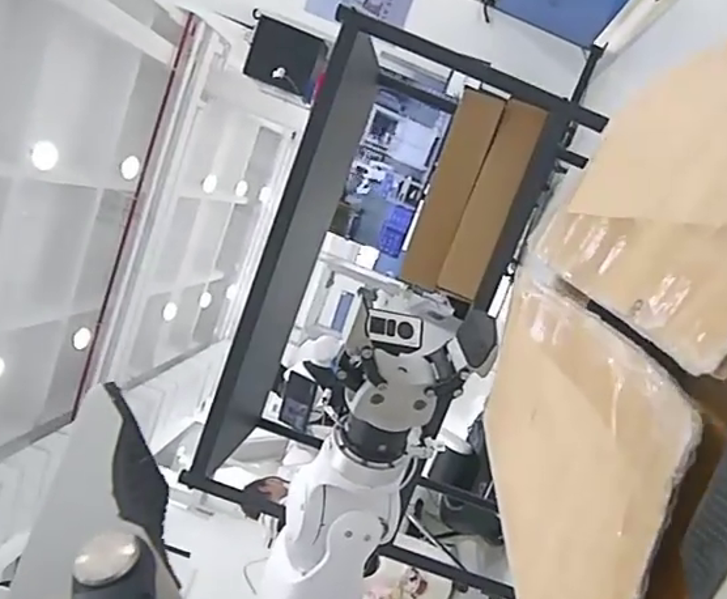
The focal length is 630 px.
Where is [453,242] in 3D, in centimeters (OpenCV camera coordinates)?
(13.1, -7.7, 93.3)

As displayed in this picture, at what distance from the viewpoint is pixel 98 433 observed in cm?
11.4

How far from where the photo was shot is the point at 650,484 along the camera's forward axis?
0.158 metres

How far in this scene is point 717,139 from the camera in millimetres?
203

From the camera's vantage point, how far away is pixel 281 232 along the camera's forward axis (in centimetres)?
95.2

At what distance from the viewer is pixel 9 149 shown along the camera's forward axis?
494.5cm

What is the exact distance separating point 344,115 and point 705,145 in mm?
844

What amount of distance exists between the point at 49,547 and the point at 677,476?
5.15 inches

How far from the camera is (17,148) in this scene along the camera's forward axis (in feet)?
16.472

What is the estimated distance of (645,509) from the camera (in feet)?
0.516

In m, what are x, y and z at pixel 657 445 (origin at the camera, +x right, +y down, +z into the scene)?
(0.079, 0.041, 0.162)

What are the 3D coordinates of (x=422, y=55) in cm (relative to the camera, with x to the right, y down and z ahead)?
(8.0, -32.6, 86.6)

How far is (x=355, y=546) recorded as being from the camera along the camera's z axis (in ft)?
1.877

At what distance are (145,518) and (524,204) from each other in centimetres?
85.1

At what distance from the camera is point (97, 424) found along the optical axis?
11.5 cm
